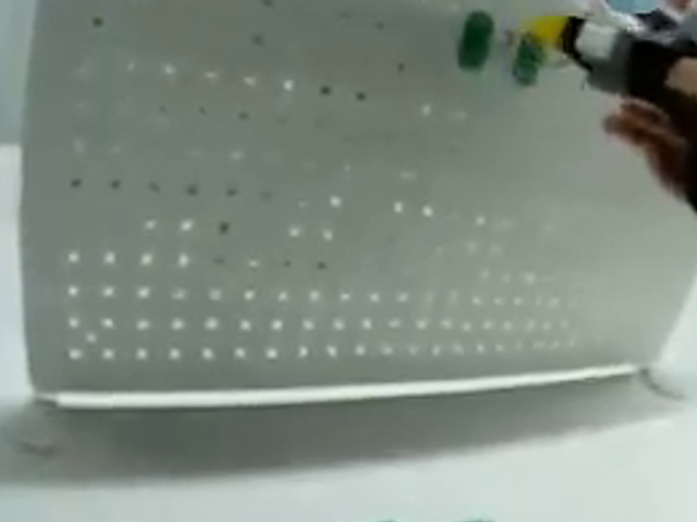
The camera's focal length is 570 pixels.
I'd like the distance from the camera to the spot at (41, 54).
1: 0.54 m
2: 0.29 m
2
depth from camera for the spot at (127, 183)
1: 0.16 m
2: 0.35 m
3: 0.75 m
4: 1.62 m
2
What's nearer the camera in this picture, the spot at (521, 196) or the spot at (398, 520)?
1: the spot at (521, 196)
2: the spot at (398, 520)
2
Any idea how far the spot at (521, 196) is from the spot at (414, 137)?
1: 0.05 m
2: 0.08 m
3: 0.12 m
3
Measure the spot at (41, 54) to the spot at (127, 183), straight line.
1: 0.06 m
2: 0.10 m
2
